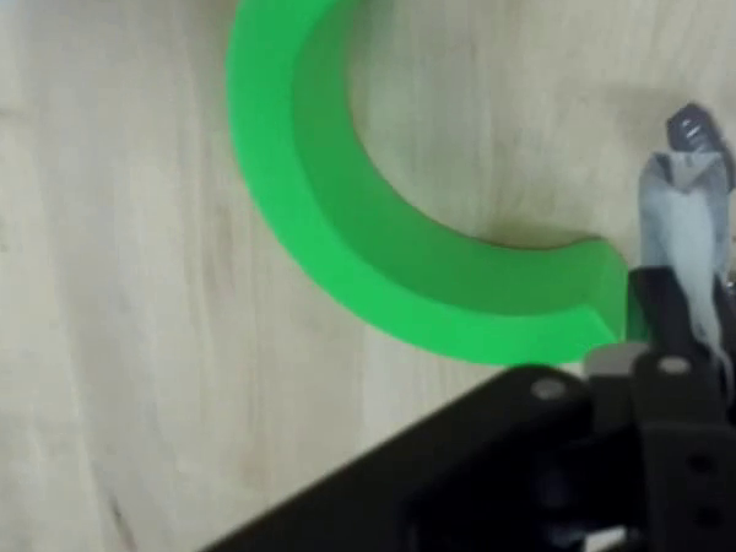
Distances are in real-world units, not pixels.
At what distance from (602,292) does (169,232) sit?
165 mm

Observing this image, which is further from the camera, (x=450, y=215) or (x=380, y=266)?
(x=450, y=215)

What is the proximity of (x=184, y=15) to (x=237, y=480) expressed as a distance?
20.4 cm

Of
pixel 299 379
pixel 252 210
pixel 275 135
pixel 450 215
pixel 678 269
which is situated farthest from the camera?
pixel 299 379

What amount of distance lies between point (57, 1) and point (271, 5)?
108mm

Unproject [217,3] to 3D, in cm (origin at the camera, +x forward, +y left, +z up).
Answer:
(28.8, 4.6, 8.5)

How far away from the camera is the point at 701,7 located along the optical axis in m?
0.235

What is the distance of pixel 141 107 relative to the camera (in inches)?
12.58

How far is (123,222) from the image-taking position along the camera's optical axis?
0.351 metres

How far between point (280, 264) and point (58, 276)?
0.321ft

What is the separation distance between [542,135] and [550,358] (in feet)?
0.225

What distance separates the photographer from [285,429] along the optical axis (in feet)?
1.249

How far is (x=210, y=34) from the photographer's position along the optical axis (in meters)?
0.295

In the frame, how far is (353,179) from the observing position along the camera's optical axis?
28.3 centimetres

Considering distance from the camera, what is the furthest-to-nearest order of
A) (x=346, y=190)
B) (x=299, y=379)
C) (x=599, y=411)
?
(x=299, y=379), (x=346, y=190), (x=599, y=411)

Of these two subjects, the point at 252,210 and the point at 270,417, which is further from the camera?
the point at 270,417

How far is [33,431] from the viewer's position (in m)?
0.436

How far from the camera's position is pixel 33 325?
0.398 m

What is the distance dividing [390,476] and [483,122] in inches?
7.46

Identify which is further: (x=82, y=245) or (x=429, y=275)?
(x=82, y=245)

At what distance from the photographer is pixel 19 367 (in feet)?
1.362

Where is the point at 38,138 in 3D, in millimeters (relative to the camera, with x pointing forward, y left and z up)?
(343, 115, 50)

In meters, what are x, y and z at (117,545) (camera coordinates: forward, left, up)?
(0.464, 0.117, -0.129)
